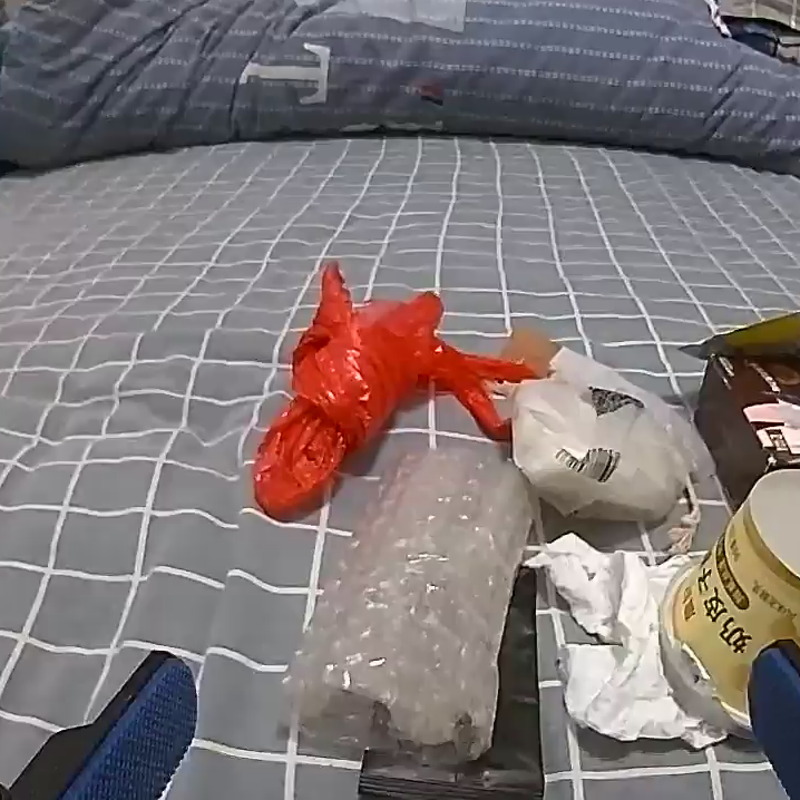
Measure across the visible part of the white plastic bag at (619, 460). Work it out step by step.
Physical size ≈ 9.4 cm
Opposite edges: (510, 397), (683, 498)
Size in the image = √((683 - 510)² + (498 - 397)²) = 200 px
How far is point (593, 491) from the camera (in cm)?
28.4
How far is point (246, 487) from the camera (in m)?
0.31
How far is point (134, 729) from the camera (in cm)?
8.2
